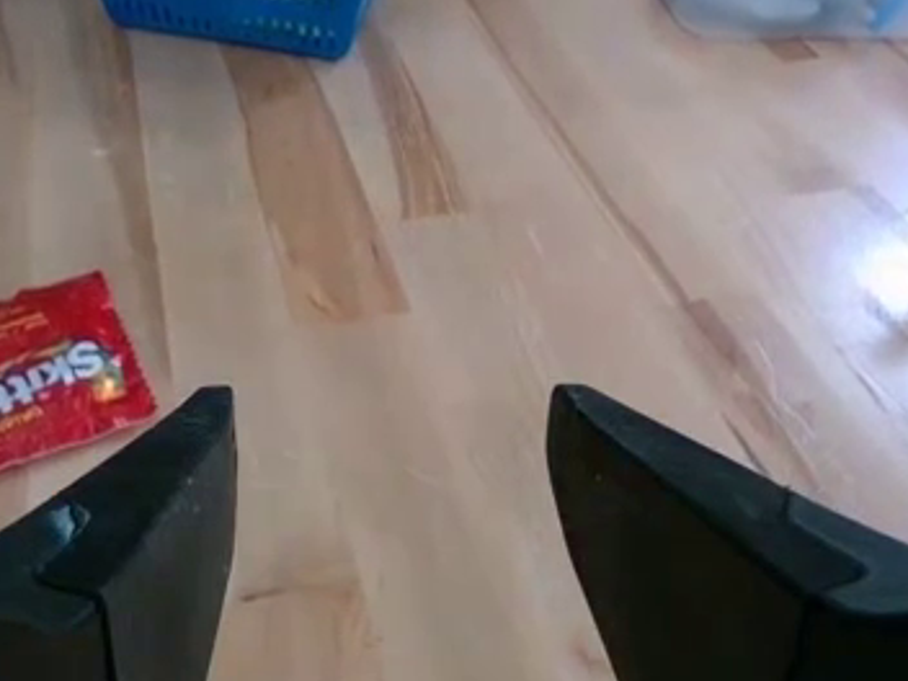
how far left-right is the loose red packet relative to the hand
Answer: left: 0.117 metres
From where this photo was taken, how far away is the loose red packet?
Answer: 0.264 metres
